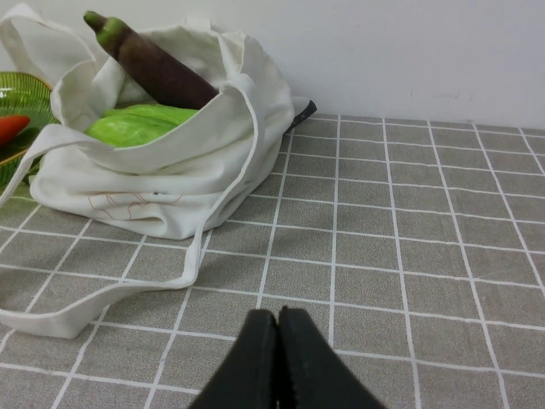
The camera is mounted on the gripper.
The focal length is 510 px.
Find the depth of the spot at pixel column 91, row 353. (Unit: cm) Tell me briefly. 28.8cm from the camera.
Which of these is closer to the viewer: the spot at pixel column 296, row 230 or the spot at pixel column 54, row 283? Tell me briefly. The spot at pixel column 54, row 283, it seems.
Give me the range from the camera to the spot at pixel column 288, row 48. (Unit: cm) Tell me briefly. Looks like 53.5cm.
